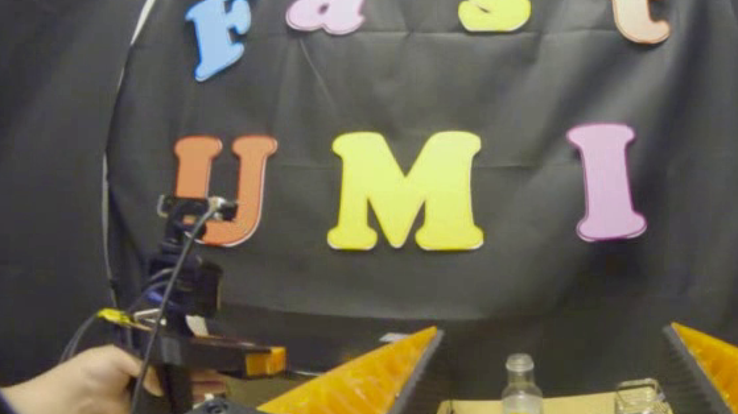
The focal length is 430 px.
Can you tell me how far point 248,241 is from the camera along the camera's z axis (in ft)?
3.408

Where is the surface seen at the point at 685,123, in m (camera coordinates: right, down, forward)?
(0.733, -0.222, 0.773)

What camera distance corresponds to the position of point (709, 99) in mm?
747

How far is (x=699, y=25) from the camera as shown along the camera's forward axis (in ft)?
2.542

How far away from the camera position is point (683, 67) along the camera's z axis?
2.552ft

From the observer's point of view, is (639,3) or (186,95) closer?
(639,3)

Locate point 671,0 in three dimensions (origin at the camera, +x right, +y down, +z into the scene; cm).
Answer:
(78.6, -66.7, 82.0)

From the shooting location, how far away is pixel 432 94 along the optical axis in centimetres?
97.0

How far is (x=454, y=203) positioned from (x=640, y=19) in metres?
0.746

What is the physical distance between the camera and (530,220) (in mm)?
864

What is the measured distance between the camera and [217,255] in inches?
40.82

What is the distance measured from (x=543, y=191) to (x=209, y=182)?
827mm

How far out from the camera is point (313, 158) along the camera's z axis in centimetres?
102.6

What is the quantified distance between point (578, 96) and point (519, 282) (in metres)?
0.510

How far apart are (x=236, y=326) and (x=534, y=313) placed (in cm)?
72.6

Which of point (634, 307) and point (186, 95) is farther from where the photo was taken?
point (186, 95)

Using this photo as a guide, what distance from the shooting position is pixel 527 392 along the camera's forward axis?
53.5cm

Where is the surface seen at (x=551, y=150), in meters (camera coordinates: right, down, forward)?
(0.402, -0.142, 0.872)

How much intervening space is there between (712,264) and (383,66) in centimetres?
96.2

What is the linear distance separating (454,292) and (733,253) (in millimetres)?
650

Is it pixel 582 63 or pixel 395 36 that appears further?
pixel 395 36
